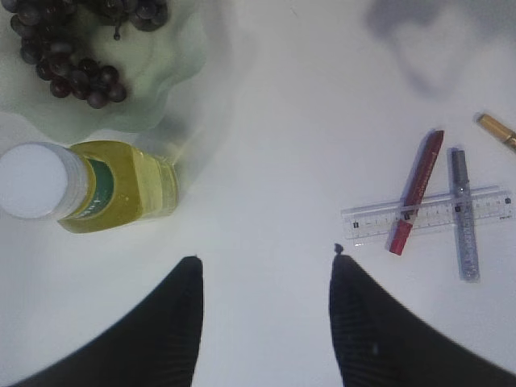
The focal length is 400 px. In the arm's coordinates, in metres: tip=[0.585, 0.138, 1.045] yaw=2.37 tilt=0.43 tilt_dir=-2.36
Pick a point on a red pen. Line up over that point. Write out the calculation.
Red pen: pixel (432, 147)
Spot straight below the gripper: (260, 228)
Offset right in the picture ≈ 0.172 m
Offset up in the picture ≈ 0.083 m
Picture right, in the arm's axes = (cos(yaw), sin(yaw)) = (cos(2.37), sin(2.37)) = (-0.717, 0.697)
Picture up, in the arm's axes = (-sin(yaw), cos(yaw)) = (-0.697, -0.717)
Move = offset right * picture right + offset up * picture up = 0.172 * (-0.717, 0.697) + 0.083 * (-0.697, -0.717) = (-0.181, 0.060) m
Goal = tip + move = (0.585, 0.138) + (-0.181, 0.060) = (0.404, 0.198) m
Length of the move = sqrt((-0.181)^2 + 0.060^2) = 0.191 m
Already lined up (within 0.02 m)? 0.191 >= 0.02, so no
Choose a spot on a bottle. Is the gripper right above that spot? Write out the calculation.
Bottle: pixel (93, 185)
Spot straight below the gripper: (260, 228)
Offset right in the picture ≈ -0.096 m
Offset up in the picture ≈ 0.034 m
Picture right, in the arm's axes = (cos(yaw), sin(yaw)) = (cos(2.37), sin(2.37)) = (-0.717, 0.697)
Picture up, in the arm's axes = (-sin(yaw), cos(yaw)) = (-0.697, -0.717)
Move = offset right * picture right + offset up * picture up = -0.096 * (-0.717, 0.697) + 0.034 * (-0.697, -0.717) = (0.045, -0.091) m
Goal = tip + move = (0.585, 0.138) + (0.045, -0.091) = (0.630, 0.047) m
Length of the move = sqrt(0.045^2 + (-0.091)^2) = 0.102 m
Lined up (within 0.02 m)? 0.102 >= 0.02, so no
